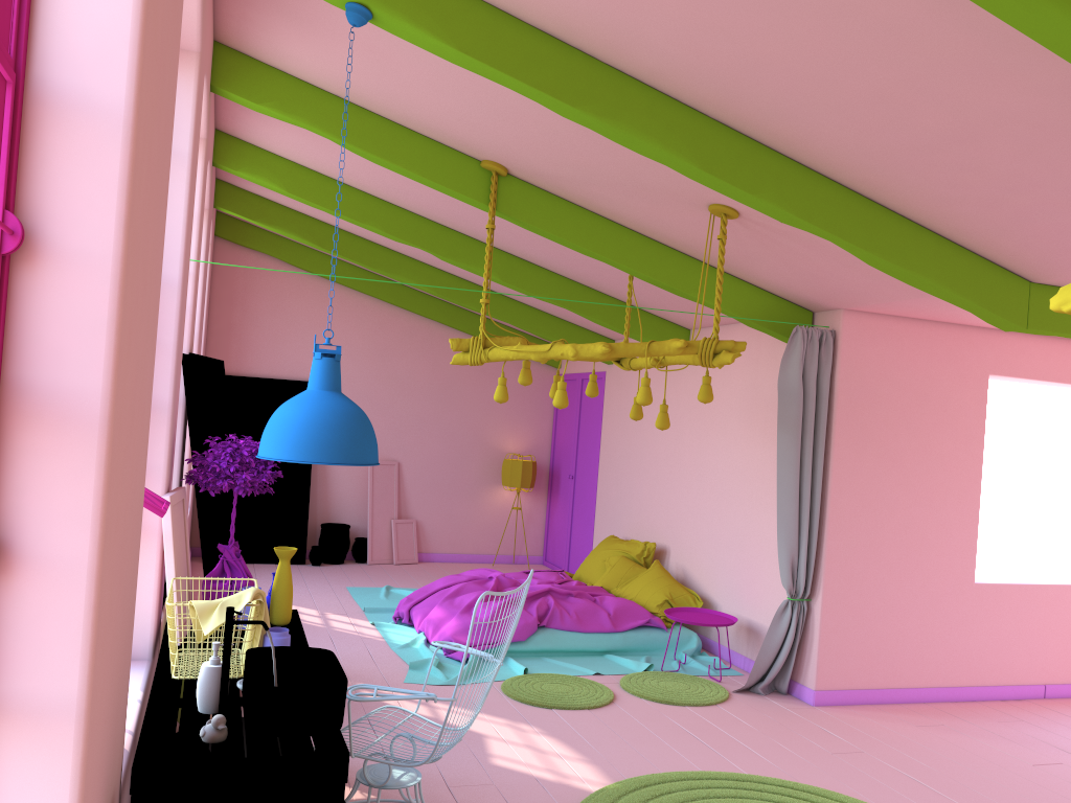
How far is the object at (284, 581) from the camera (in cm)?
469.6
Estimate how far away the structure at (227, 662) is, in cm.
328.5
